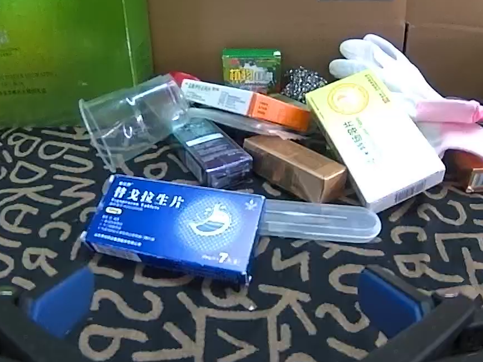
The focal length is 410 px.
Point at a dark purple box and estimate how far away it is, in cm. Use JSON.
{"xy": [212, 151], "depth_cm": 32.3}
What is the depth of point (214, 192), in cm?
26.8
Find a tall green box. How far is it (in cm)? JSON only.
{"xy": [29, 24], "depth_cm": 34.4}
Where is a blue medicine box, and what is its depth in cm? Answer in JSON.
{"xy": [176, 229], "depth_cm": 25.3}
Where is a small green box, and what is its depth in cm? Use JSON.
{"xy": [251, 68], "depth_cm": 41.5}
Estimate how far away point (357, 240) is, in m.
0.263
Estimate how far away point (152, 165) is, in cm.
34.9
